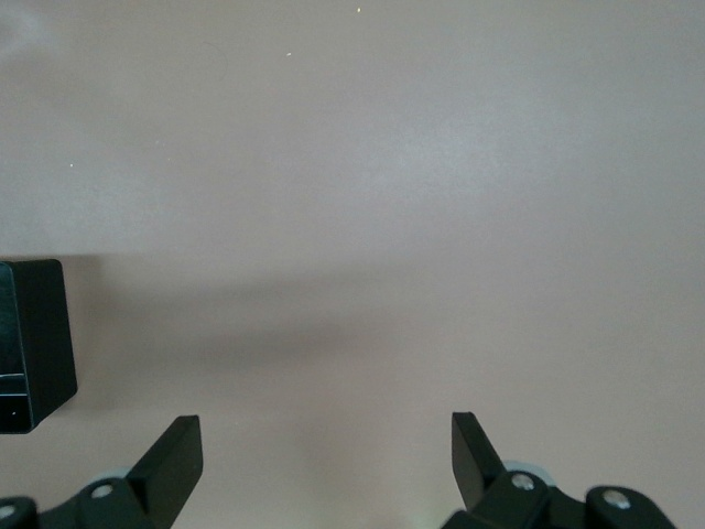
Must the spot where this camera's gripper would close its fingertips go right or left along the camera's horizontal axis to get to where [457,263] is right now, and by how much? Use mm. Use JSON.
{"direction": "right", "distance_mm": 158}

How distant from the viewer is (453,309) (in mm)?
625

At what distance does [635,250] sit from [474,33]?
1.232ft

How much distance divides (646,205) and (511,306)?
230 mm

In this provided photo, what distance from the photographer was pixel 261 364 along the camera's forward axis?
2.150 feet

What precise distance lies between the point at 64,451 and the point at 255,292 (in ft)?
1.404

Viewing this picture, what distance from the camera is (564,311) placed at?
615 mm

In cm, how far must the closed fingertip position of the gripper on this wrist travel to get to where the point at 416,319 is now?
47.8

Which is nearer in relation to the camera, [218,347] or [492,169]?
[492,169]

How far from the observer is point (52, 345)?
2.027 ft

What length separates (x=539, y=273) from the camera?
610 mm

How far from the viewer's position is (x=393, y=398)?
64.9 centimetres

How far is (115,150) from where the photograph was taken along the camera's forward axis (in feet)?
2.049

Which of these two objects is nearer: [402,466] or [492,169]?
[492,169]

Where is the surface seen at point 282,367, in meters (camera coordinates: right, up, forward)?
(-0.112, -0.155, 0.654)

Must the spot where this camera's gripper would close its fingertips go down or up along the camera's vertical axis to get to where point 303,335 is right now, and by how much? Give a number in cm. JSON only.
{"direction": "down", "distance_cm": 4.5}

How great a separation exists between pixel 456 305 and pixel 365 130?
0.283 m

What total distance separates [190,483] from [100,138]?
633 mm

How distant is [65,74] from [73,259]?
27.2cm

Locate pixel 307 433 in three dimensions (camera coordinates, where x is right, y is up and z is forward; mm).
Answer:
(-74, -262, 666)

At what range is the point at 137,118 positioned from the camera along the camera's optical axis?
616 mm

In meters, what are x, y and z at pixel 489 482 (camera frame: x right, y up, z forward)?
(0.037, -0.059, 0.115)

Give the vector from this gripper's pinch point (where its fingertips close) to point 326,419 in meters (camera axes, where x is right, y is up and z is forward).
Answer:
(-0.034, -0.178, 0.497)

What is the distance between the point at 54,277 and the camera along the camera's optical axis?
2.068ft

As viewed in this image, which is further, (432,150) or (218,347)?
(218,347)
